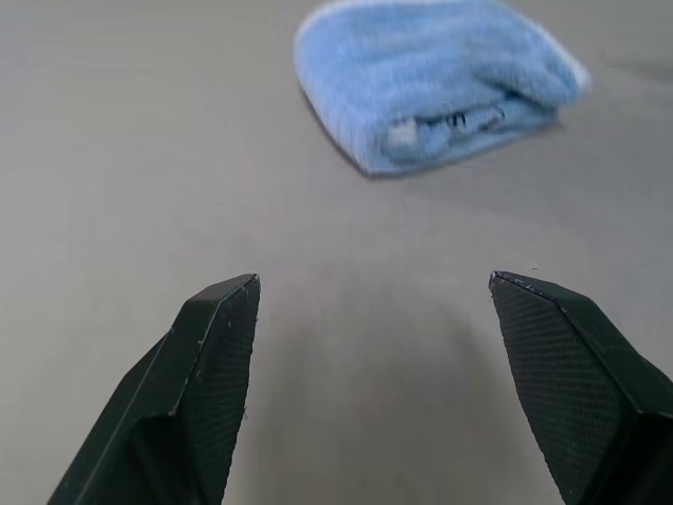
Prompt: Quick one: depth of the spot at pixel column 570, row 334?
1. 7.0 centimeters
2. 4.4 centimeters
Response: 1

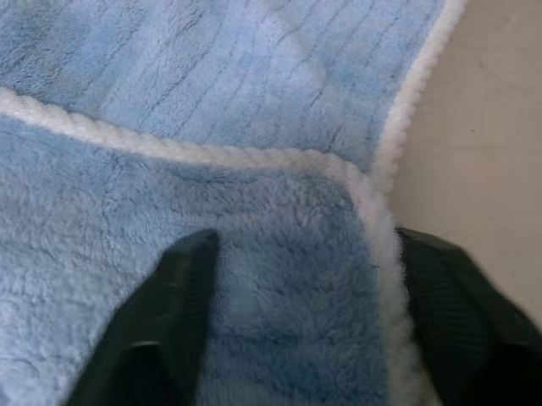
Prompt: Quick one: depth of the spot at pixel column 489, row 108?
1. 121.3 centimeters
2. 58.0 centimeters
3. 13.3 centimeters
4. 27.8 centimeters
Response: 3

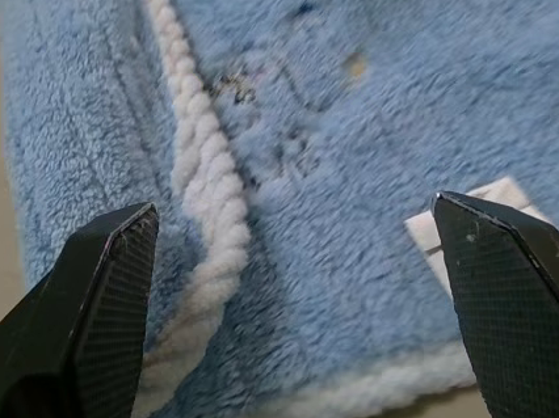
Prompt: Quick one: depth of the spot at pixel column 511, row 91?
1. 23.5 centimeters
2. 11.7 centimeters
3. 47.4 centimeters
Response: 2

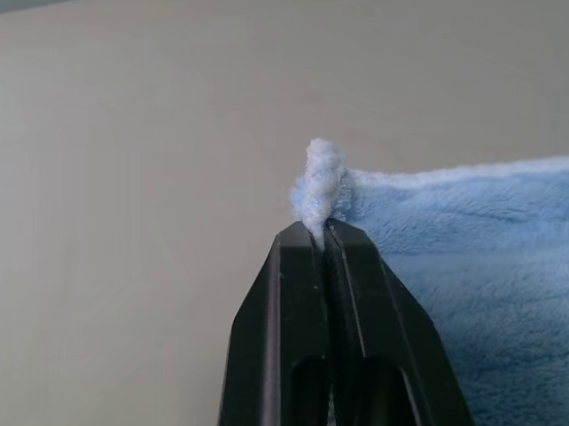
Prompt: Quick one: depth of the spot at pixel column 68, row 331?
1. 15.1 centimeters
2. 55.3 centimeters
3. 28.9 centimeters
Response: 1

